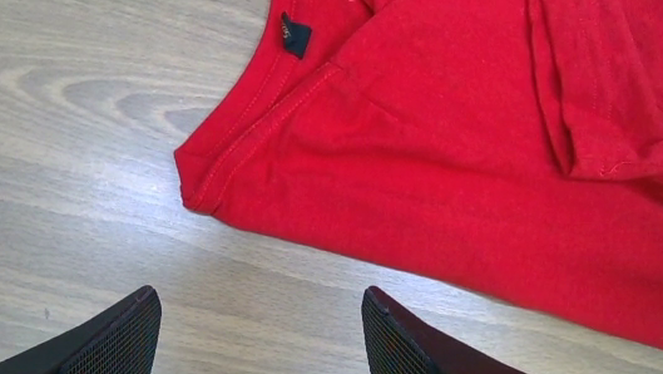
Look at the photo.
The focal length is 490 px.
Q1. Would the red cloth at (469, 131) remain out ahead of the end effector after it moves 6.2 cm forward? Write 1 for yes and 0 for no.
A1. 1

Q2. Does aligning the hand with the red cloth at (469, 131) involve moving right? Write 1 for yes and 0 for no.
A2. 1

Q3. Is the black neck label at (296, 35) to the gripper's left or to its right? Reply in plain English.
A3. To grasp the black neck label at (296, 35), the jaws have to slide right.

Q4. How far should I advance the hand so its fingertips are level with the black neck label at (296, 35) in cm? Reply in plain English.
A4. The remaining forward travel before the fingers are even with the black neck label at (296, 35) is 15.1 cm.

